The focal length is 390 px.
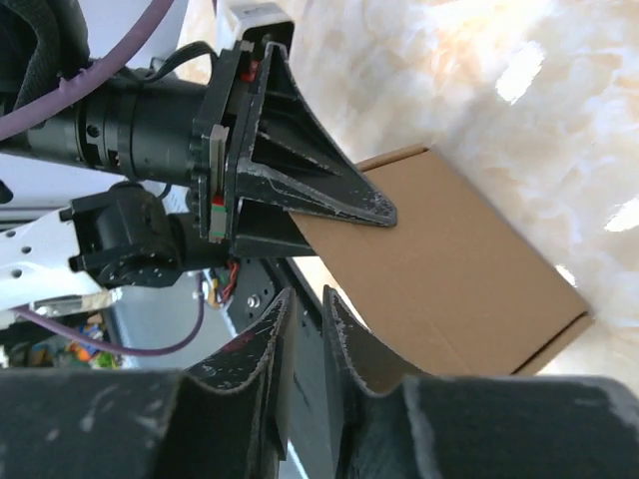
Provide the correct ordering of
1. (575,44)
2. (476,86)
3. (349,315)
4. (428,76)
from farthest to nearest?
(428,76)
(476,86)
(575,44)
(349,315)

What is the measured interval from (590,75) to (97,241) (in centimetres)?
35.2

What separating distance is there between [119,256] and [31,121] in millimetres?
178

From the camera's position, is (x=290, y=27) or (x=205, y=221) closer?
(x=205, y=221)

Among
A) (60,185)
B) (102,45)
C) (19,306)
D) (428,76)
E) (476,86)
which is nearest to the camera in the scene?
(476,86)

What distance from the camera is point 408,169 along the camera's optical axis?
0.228 meters

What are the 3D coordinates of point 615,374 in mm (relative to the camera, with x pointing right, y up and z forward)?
(146, -65, 191)

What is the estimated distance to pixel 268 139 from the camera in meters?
0.182

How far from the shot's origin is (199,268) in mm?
404

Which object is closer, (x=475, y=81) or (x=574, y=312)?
(x=574, y=312)

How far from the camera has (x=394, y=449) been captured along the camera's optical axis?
0.035m

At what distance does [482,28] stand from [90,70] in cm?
20.5

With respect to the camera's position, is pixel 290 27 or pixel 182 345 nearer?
pixel 290 27

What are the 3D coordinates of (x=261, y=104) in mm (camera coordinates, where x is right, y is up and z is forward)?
(-28, 67, 188)

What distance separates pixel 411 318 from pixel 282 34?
0.664 feet

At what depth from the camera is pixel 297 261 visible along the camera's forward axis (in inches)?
14.30

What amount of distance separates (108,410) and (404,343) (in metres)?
0.148

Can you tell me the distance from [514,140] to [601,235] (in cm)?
6.6

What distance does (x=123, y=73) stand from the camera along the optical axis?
188 mm

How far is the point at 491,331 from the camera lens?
0.176 meters

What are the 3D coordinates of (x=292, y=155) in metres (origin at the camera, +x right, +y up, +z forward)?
(-0.013, 0.042, 0.189)

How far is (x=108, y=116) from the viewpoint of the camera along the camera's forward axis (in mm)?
185

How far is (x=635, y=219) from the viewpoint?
7.08 inches
